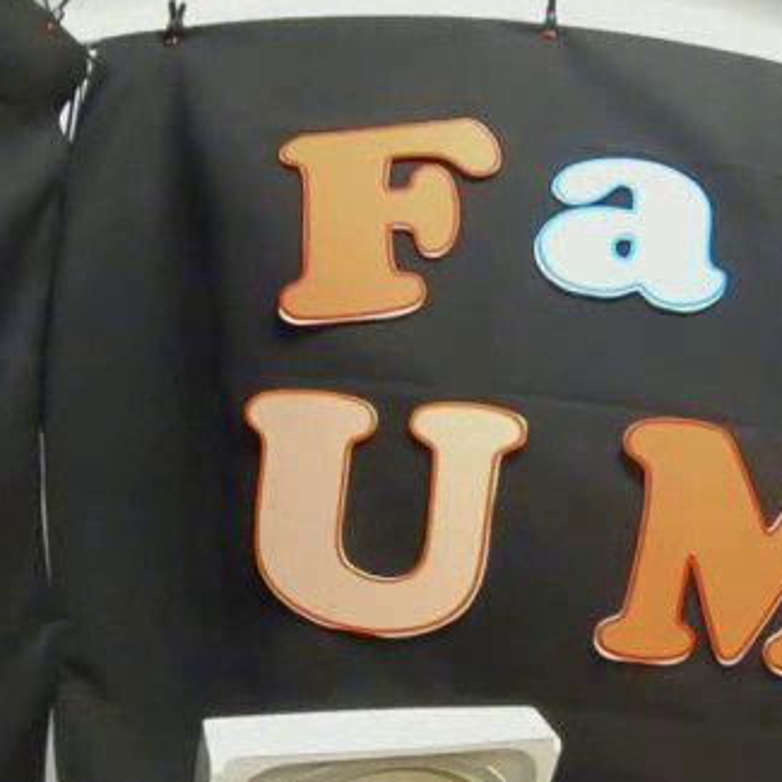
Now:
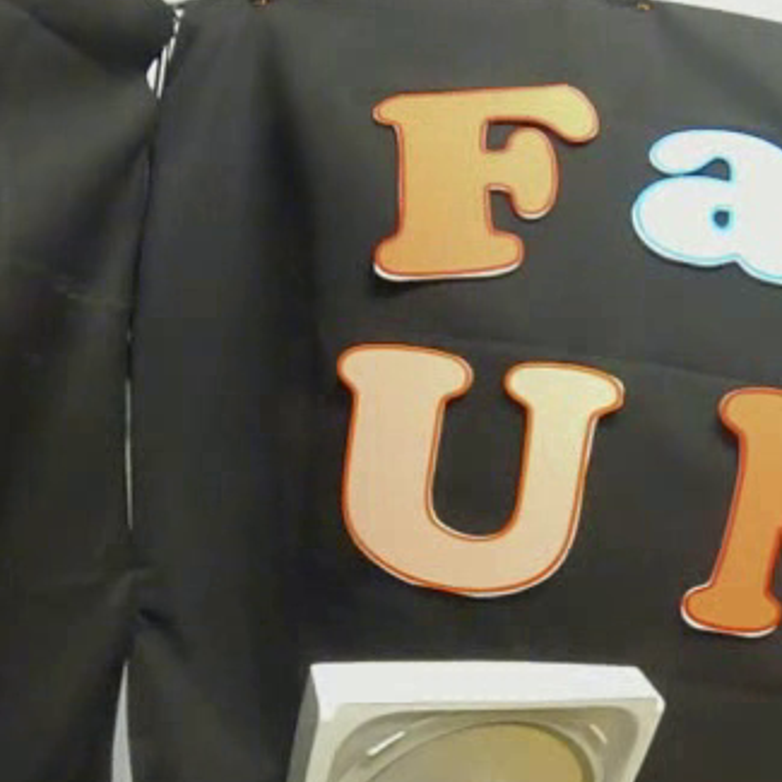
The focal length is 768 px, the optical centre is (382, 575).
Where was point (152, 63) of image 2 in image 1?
[64, 107]
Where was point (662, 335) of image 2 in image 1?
[566, 369]
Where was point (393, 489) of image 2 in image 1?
[303, 534]
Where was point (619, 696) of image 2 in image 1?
[515, 738]
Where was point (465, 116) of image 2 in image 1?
[369, 154]
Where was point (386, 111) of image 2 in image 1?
[291, 152]
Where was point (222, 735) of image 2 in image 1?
[149, 779]
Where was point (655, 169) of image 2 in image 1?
[558, 201]
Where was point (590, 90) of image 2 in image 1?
[493, 122]
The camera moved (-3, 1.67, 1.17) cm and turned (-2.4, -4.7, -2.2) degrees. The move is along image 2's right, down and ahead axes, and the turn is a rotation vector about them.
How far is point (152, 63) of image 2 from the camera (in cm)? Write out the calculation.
Same point in image 1: (64, 107)
Lens distortion: too large to triangulate
Depth by eye ≈ 81.8 cm
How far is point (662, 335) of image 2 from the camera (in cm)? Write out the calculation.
Same point in image 1: (566, 369)
Lens distortion: too large to triangulate
Depth by eye ≈ 79.8 cm
